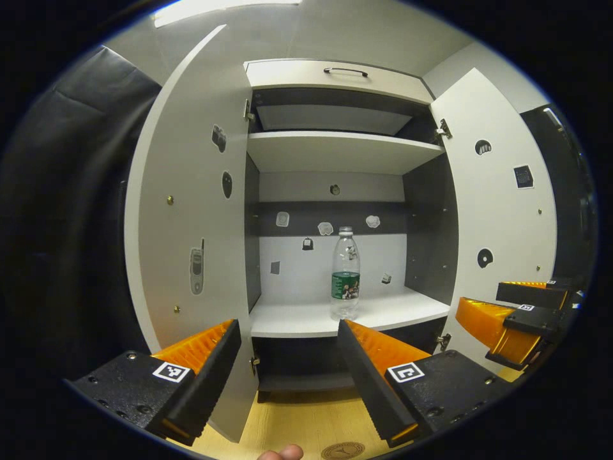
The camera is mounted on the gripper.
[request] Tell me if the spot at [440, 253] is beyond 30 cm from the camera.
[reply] yes
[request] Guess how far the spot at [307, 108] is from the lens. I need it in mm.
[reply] 480 mm
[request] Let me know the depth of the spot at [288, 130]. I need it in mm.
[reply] 612 mm
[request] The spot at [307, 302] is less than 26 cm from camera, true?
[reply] no
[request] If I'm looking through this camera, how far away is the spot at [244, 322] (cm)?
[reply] 29.9 cm
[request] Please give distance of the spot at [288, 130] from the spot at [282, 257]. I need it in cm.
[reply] 47.7 cm
